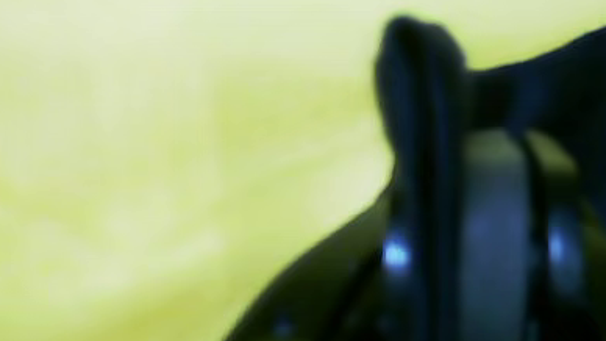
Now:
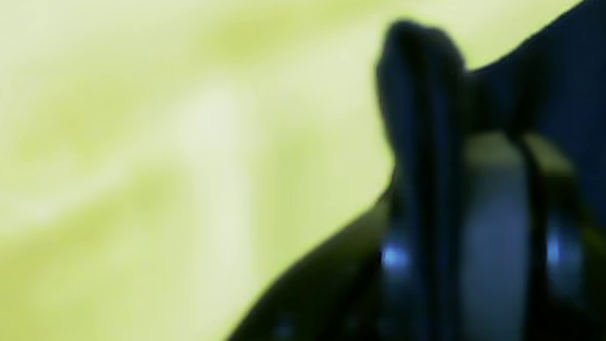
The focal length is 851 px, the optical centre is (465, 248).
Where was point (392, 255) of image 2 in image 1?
on the gripper
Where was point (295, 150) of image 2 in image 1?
hidden
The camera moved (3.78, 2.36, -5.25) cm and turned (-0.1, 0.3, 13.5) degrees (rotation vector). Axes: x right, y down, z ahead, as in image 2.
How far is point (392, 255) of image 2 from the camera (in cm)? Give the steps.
In image 1: it moves with the camera, so can't triangulate
Estimated depth ≈ 9.9 cm
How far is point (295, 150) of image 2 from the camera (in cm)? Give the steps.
In image 1: hidden, so can't triangulate
Estimated depth ≈ 19.7 cm
